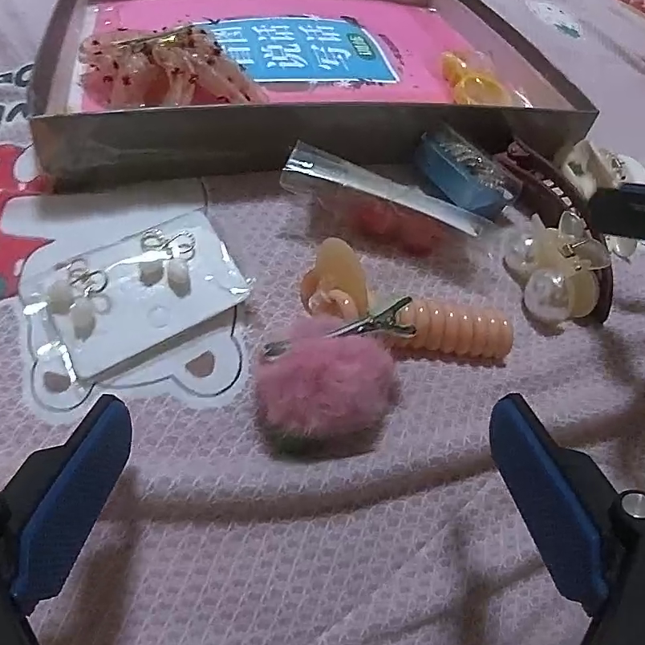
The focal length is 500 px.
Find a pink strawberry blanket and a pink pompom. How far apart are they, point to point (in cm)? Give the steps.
Pink strawberry blanket: at (261, 625), depth ≈ 10.8 cm
Pink pompom: at (332, 386), depth ≈ 12.8 cm
Difference in the image plane ≈ 6.8 cm
Depth difference = 12.8 - 10.8 = 2.0 cm
Total distance = √(difference in the image plane² + depth difference²) = √(6.8² + 2.0²) = 7.1 cm
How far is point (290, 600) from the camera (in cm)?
11.4
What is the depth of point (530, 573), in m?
0.127
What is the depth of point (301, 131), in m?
0.204
